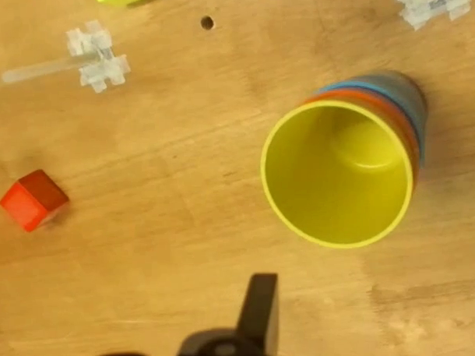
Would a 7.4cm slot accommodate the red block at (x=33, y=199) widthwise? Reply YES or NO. YES
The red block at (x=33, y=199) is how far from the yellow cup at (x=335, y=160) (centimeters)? 28
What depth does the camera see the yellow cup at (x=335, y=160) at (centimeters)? 36
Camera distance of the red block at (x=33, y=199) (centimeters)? 48
